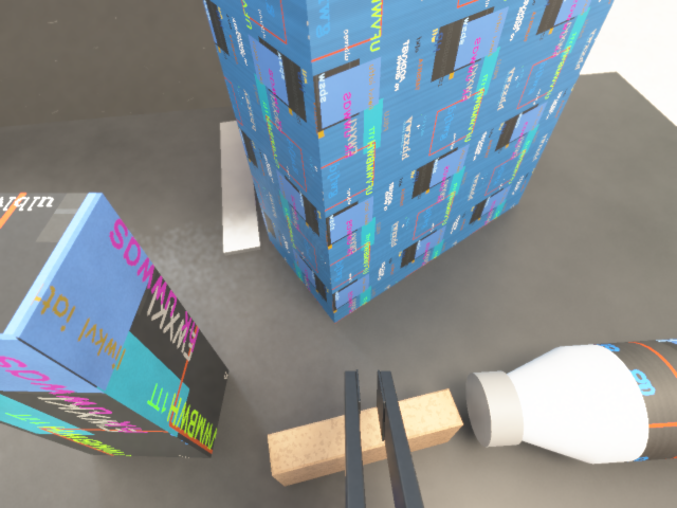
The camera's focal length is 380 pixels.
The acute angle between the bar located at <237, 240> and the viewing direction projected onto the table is 9 deg.
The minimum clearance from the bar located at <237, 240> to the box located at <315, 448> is 12.4 cm.
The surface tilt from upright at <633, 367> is 76 deg.
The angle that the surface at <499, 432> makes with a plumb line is 37 deg.
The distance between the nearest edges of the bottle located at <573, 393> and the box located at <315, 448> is 1.1 cm.
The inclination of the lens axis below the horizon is 53 deg.
